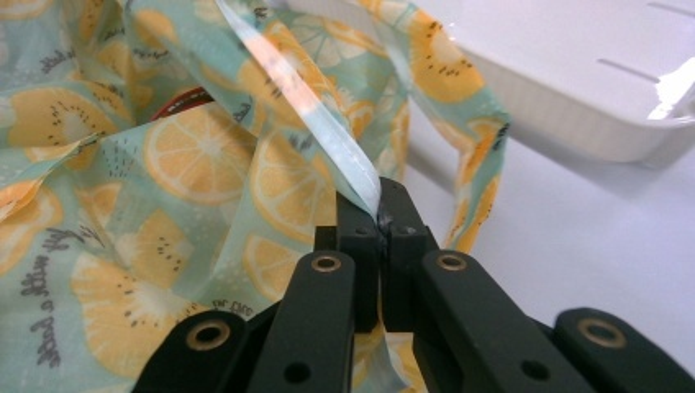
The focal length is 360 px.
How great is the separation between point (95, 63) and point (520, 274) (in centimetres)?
26.6

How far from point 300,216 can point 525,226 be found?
120 mm

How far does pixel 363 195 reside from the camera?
98mm

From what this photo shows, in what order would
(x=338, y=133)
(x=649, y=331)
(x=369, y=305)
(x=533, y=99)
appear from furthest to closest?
1. (x=533, y=99)
2. (x=649, y=331)
3. (x=338, y=133)
4. (x=369, y=305)

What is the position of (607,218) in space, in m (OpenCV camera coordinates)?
(0.133, 0.012, 0.180)

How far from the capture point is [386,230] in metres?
0.087

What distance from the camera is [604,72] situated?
22.0 cm

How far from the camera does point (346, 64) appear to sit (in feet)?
0.615

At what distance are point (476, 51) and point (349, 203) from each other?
0.507ft

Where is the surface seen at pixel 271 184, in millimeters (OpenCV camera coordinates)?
(-31, -5, 146)

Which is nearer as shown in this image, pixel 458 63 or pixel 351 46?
pixel 458 63

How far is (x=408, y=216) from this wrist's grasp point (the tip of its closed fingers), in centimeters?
2.5

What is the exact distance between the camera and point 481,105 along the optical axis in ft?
0.463

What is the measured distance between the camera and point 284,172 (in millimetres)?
146

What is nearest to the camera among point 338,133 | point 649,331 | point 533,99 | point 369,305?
point 369,305

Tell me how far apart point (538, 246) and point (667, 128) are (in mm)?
76

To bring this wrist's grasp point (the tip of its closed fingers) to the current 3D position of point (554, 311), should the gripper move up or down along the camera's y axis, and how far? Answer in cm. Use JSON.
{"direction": "down", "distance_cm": 4.7}

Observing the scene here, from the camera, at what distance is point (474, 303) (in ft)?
0.200

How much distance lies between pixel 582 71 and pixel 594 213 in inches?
3.92

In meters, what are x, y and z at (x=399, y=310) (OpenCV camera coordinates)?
(0.012, 0.026, 0.082)

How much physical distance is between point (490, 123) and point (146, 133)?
0.163 metres

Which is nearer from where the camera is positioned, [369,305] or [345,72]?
[369,305]

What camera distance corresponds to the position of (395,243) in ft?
0.264

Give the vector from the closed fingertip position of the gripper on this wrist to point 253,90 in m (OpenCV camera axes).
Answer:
(-0.046, -0.048, 0.029)

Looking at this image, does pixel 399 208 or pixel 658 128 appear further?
pixel 658 128

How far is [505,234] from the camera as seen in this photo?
0.614ft

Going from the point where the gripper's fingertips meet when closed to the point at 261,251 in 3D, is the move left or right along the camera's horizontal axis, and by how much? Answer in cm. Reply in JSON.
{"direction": "left", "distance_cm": 4.5}
